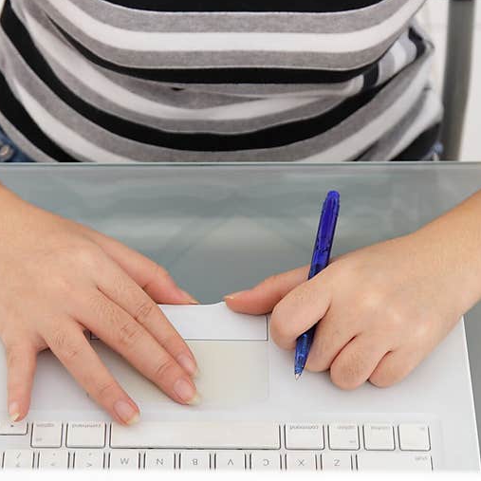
Q1. Give me the range from the camera to the white laptop at (172, 448). I need it in inches. Don't use digits.
A1. thirty inches

Q2. Looking at this photo, is the keyboard key at (196, 435) farther from the camera than point (297, 0)? Reply YES or NO.
A2. NO

Q3. Camera distance of the laptop keyboard at (175, 446)? I need it in inches. Don't use digits.
A3. thirty inches

Q4. please estimate depth for the blue pen at (316, 268)
I need it in inches. Don't use digits.
A4. thirty-three inches

